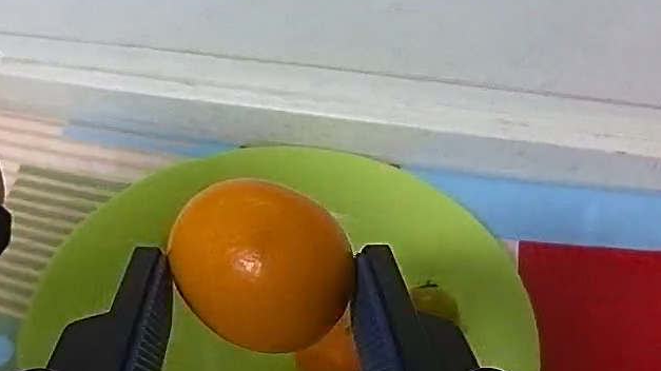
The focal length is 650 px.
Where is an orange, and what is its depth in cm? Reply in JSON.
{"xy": [259, 260], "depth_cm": 10.4}
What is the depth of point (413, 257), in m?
0.29
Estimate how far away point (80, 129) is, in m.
0.37
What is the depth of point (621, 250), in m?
0.29
